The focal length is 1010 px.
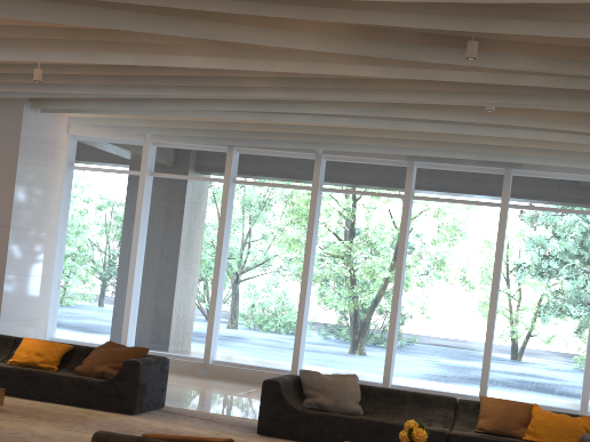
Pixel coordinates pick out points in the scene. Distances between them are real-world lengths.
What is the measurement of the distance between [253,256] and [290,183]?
1.25 meters

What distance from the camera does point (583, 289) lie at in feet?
46.5

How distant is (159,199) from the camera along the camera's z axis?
15.9 m

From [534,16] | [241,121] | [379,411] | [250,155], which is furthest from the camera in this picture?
[250,155]

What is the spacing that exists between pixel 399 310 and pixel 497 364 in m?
1.60

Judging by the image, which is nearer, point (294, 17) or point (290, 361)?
point (294, 17)

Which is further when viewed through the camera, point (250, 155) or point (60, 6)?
point (250, 155)

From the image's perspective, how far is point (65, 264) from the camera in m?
16.2

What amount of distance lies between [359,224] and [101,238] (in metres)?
4.17

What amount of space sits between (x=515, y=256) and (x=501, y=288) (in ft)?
1.62

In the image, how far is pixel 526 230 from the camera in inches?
569

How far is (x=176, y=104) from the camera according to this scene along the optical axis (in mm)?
12369

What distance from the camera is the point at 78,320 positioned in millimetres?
16056

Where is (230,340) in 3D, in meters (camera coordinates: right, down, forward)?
(-0.99, 1.84, 15.40)

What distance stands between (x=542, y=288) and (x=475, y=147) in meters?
2.31

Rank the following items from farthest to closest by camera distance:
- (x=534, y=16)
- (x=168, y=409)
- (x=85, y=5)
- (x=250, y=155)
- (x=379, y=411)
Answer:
(x=250, y=155) > (x=168, y=409) > (x=379, y=411) > (x=85, y=5) > (x=534, y=16)

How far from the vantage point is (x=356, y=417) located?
9.90 metres

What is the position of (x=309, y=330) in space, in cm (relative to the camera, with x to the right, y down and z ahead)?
(21, 164, 1511)

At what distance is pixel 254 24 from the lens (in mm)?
8190

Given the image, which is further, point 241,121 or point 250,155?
point 250,155

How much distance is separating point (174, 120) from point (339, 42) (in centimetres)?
730

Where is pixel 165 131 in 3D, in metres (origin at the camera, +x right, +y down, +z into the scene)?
(-1.98, -1.35, 15.52)

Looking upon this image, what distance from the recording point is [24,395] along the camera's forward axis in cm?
1070
